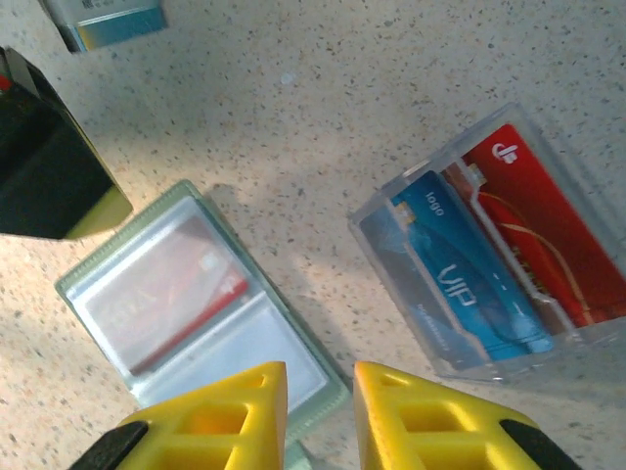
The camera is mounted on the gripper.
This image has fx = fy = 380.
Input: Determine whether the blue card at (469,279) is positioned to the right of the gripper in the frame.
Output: Yes.
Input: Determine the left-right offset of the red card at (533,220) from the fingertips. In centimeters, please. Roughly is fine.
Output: 9 cm right or so.
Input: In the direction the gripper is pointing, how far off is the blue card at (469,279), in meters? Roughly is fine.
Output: About 0.08 m along the axis.
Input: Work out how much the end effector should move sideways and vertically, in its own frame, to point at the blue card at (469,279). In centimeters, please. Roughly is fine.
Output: It's 7 cm right and 2 cm down in the gripper's frame.
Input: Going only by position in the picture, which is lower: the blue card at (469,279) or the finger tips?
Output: The finger tips are lower in the picture.
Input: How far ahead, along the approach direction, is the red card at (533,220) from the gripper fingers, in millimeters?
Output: The red card at (533,220): 81 mm.
